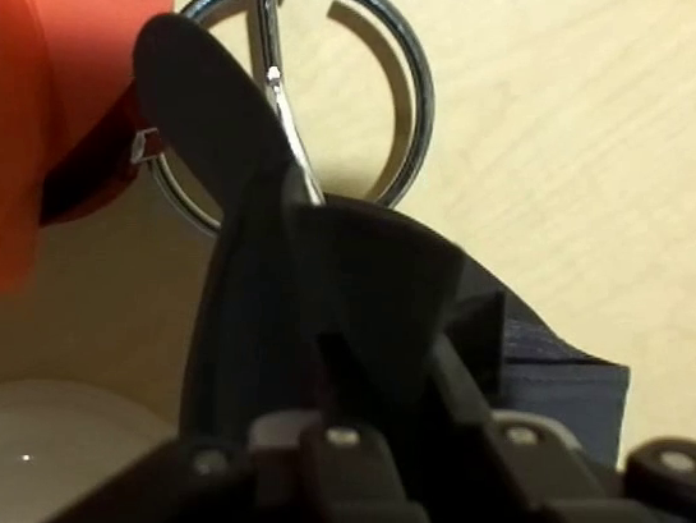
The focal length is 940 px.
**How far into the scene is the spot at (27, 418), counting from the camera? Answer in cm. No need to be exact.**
Approximately 50 cm

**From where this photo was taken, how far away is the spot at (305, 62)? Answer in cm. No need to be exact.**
Approximately 47 cm

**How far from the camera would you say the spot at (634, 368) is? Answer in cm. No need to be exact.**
Approximately 54 cm

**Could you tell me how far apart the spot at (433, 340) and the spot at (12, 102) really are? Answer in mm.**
Approximately 267 mm

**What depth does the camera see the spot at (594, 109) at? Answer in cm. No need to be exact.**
Approximately 49 cm

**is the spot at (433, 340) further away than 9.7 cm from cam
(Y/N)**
Y

